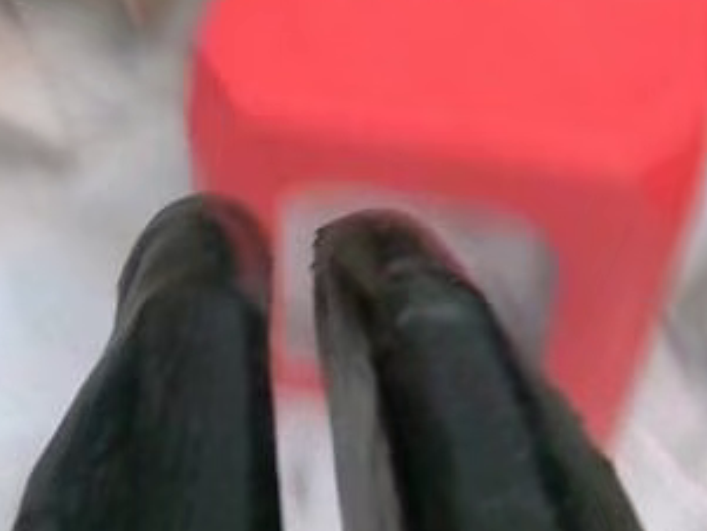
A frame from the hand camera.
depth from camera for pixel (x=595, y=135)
I'd estimate 45 cm.
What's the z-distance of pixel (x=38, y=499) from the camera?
Its depth is about 7 cm.
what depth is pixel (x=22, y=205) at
Close to 95 cm.
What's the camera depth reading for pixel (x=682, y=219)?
Maybe 49 cm.
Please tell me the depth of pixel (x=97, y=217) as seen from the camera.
Around 94 cm.
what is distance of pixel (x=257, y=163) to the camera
The depth is 49 cm.
